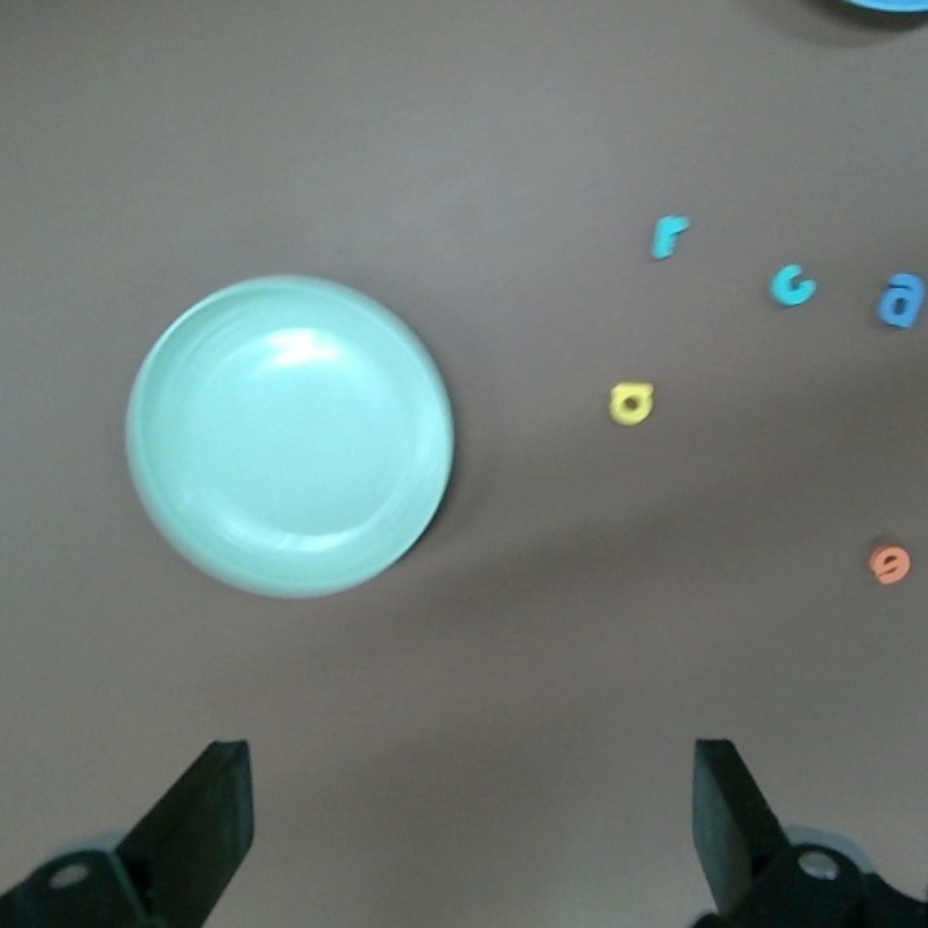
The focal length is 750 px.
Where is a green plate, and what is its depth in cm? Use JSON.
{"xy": [290, 420], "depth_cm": 48.3}
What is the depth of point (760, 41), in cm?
46.0
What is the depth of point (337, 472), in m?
0.491
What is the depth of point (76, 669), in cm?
51.4
